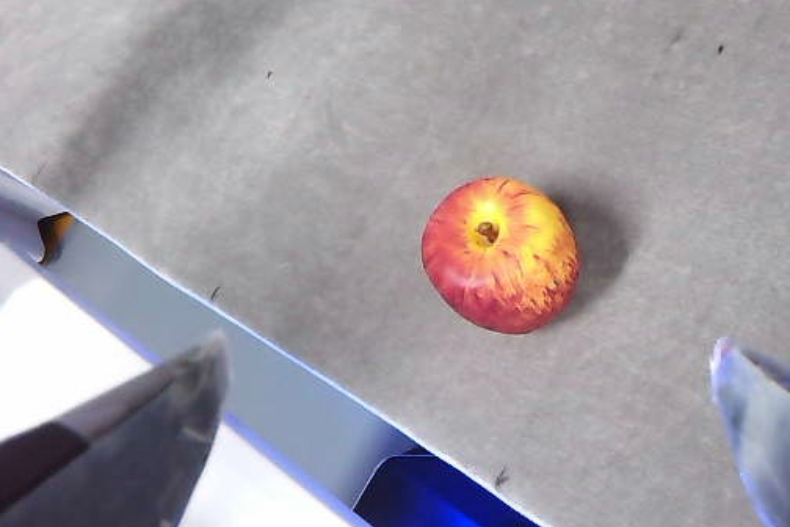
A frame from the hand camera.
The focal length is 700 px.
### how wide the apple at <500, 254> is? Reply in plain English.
Measured across, the apple at <500, 254> comes to 76mm.

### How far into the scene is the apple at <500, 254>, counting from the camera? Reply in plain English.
In this image, the depth of the apple at <500, 254> is roughly 313mm.

